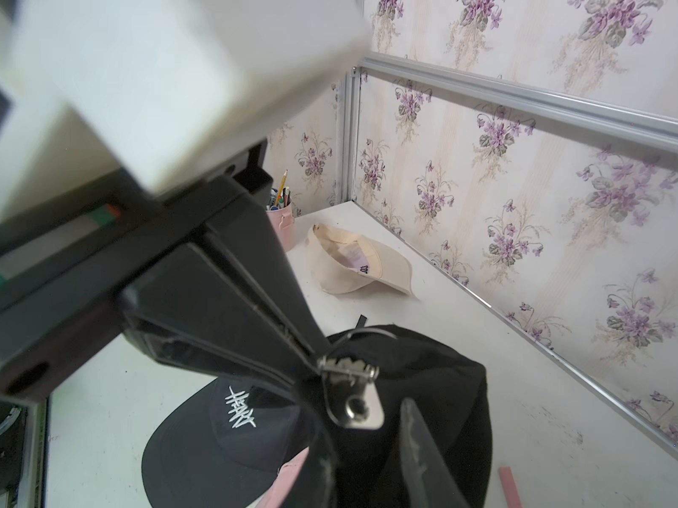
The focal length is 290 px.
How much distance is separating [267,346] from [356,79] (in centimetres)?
82.8

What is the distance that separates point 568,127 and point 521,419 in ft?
1.461

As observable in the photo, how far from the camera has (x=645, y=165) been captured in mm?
363

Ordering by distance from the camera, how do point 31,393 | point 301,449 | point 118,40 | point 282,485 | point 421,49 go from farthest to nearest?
point 421,49 → point 301,449 → point 282,485 → point 31,393 → point 118,40

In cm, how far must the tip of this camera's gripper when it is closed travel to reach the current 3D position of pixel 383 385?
1.7

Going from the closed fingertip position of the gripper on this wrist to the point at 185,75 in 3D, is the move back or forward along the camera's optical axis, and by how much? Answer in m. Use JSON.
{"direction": "back", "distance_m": 0.062}

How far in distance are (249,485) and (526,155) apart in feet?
2.096

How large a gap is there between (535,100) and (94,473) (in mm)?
778

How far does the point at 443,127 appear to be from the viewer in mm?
613

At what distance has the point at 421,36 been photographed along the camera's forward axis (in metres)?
0.585

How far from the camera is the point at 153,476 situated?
374 millimetres

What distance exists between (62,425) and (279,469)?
1.032ft

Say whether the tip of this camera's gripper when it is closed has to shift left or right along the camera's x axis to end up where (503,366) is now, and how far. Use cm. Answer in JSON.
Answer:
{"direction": "right", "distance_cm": 29.2}

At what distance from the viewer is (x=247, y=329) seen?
0.298ft

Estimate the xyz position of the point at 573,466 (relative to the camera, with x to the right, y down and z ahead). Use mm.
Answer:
(336, 285, 376)

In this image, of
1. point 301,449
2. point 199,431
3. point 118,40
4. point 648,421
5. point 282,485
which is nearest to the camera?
point 118,40

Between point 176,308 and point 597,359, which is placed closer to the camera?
point 176,308

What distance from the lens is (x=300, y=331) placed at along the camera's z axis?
0.329 ft

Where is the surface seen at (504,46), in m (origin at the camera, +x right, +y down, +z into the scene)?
(0.288, -0.337, 0.466)

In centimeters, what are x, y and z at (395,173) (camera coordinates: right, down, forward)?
(16.1, -20.8, 77.5)

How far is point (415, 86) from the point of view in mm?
641

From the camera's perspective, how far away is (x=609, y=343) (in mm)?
460

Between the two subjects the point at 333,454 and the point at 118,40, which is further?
the point at 333,454

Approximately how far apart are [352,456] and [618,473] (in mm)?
540

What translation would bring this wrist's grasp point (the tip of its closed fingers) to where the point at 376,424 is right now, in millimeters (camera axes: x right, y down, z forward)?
(3, 4, 2)

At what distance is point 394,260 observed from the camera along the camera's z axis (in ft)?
2.286
